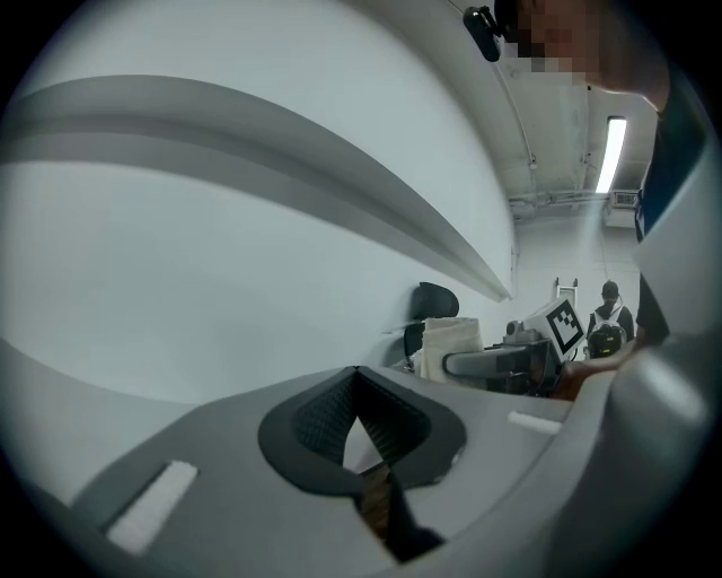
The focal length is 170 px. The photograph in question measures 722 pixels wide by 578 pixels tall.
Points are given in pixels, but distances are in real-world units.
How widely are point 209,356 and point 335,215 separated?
57.2cm

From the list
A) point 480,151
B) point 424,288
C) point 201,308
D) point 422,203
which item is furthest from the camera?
point 480,151

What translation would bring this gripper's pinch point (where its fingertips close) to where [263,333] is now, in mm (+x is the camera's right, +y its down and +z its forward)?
(-269, 80, 328)

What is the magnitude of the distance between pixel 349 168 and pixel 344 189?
103mm

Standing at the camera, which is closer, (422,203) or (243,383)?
(243,383)

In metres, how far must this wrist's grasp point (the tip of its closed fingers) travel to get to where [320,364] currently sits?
0.499

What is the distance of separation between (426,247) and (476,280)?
985 mm

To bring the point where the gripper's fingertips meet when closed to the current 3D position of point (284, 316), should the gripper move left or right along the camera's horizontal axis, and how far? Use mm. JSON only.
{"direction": "left", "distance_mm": 216}

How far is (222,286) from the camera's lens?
1.213 ft

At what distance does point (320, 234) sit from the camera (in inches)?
20.81

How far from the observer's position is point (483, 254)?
1021mm

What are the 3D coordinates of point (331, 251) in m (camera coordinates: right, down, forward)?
(-0.082, -0.117, 0.555)

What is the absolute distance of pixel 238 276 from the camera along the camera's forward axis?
15.46 inches

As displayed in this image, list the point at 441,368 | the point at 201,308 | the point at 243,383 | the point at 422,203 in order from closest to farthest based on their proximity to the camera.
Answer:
the point at 441,368 → the point at 201,308 → the point at 243,383 → the point at 422,203

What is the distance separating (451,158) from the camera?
73.5 centimetres

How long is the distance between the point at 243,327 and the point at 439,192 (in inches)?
33.89

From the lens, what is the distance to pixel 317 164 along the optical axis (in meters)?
0.463

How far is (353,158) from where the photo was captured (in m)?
0.411

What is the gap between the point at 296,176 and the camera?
456 mm

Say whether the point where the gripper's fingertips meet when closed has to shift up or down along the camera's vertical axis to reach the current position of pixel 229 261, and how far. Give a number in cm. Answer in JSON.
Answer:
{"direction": "up", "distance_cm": 11.7}

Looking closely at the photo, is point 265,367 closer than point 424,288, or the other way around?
point 265,367

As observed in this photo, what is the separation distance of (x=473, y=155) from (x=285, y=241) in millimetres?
1609

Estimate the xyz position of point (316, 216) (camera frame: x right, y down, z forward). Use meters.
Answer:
(-0.126, -0.224, 0.513)

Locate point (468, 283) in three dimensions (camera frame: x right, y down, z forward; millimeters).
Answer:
(983, -21, 1328)

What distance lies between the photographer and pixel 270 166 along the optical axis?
0.405m

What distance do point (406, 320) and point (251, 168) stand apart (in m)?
0.852

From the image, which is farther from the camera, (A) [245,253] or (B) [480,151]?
(B) [480,151]
